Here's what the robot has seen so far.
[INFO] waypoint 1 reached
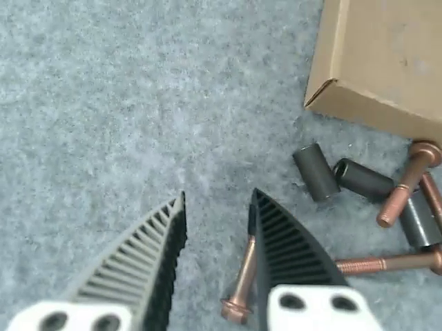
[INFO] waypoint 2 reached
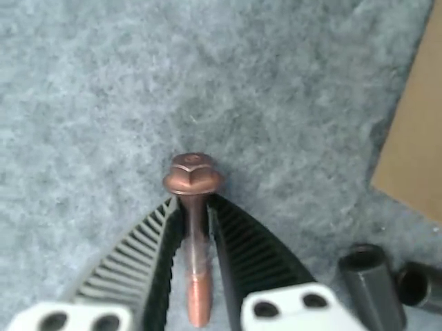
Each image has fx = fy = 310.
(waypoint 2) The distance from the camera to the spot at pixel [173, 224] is 104 mm.
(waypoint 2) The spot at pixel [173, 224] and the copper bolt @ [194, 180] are 16 mm apart.
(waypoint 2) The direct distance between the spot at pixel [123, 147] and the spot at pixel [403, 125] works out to 99 mm.
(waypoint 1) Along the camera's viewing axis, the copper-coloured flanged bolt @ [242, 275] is 173 mm out.
